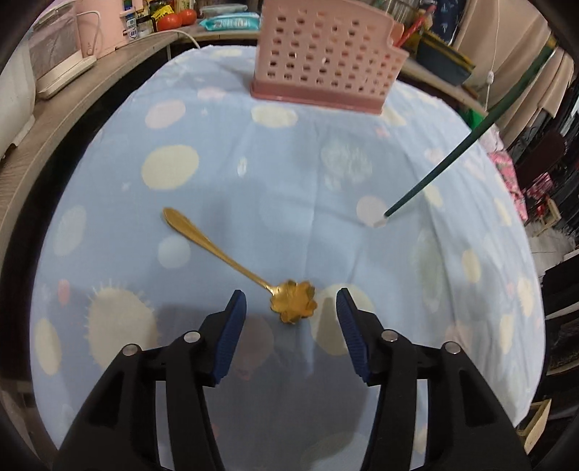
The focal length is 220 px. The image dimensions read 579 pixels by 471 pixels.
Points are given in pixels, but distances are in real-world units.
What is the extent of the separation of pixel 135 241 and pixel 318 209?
0.137 meters

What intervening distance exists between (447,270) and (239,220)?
0.180 meters

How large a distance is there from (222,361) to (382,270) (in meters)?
0.124

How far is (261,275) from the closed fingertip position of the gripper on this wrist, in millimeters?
21

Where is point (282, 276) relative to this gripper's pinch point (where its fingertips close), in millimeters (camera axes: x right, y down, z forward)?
(-5, -9, 7)

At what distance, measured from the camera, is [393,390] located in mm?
49

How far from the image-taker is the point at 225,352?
0.256 ft

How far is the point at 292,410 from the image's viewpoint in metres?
0.100

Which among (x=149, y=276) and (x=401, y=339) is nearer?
(x=401, y=339)

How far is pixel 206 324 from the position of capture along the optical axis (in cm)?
8.4

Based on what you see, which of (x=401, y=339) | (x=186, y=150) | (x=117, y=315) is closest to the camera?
(x=401, y=339)

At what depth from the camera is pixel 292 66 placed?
0.196 meters

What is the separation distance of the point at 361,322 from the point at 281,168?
0.135 m

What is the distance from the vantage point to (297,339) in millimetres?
121

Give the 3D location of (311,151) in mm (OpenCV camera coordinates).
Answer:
(20, -76, 193)

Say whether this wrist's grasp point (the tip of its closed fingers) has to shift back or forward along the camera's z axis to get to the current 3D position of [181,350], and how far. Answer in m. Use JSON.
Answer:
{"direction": "back", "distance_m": 0.064}

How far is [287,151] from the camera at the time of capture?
18.7 cm

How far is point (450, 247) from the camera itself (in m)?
0.172

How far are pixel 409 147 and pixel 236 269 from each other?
243 millimetres

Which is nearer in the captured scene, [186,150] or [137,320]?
[137,320]

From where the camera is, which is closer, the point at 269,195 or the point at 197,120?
the point at 269,195

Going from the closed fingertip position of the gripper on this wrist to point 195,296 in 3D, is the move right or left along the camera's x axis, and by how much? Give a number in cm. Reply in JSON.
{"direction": "left", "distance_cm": 5.7}

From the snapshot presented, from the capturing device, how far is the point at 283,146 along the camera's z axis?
190mm

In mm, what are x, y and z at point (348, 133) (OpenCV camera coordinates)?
(63, -110, 217)

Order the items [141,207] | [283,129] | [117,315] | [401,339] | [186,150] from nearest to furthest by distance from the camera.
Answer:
[401,339]
[117,315]
[141,207]
[186,150]
[283,129]

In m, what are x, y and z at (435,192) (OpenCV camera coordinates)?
(0.158, -0.047, 0.202)

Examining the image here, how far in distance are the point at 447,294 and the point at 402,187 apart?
109 millimetres
